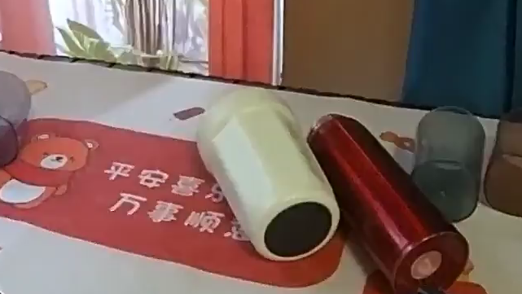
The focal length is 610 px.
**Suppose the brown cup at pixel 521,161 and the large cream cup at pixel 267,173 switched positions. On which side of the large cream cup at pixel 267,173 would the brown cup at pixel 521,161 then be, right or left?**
Left.

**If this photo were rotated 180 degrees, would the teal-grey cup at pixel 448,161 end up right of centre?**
No.

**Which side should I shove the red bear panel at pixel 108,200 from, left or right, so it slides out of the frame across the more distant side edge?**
Left.

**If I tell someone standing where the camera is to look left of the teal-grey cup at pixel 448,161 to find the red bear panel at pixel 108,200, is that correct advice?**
Yes.

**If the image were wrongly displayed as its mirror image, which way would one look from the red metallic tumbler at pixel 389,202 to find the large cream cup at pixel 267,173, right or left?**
Right.

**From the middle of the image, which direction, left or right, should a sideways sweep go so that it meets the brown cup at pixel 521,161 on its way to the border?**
Right.

